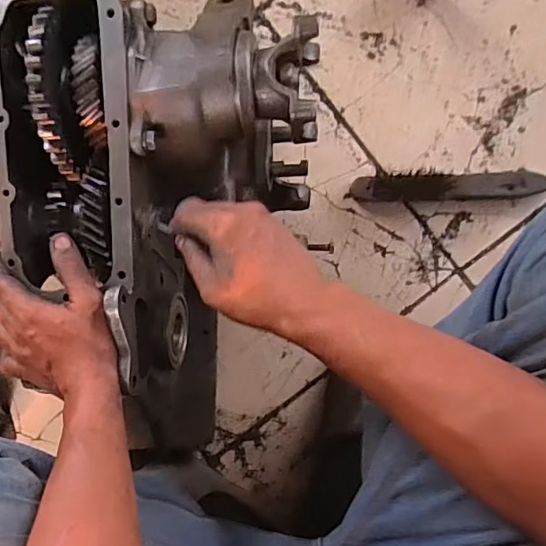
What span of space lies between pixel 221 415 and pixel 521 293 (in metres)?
0.412

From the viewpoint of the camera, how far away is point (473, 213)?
67.8 centimetres

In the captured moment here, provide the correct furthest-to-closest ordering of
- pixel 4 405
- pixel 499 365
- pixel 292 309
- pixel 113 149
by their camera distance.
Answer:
pixel 4 405
pixel 113 149
pixel 292 309
pixel 499 365

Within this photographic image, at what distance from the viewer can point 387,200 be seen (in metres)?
0.674

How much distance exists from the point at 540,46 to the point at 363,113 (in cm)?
21.5

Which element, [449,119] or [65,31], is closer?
[65,31]

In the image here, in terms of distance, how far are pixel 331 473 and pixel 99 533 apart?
0.394 metres

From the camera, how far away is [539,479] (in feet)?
0.957

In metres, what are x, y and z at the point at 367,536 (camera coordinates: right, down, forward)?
(0.075, 0.210, 0.390)

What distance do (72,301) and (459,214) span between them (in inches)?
19.00

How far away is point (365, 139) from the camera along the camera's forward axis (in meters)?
0.682

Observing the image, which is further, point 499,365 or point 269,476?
point 269,476

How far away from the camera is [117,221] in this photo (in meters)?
0.435

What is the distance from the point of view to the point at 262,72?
1.445 ft

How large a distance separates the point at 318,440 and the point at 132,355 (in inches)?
12.82

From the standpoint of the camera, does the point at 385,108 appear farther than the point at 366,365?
Yes

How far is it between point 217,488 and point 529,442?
1.464 feet

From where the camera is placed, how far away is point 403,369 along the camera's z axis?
0.335m

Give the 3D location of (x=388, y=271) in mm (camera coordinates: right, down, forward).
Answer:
(142, 3, 674)

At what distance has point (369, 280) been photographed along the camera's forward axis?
26.45 inches

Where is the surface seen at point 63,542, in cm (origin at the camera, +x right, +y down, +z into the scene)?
(-13.4, 17.2, 29.6)

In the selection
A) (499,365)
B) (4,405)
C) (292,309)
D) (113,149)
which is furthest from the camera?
(4,405)

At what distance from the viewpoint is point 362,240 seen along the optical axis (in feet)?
2.214
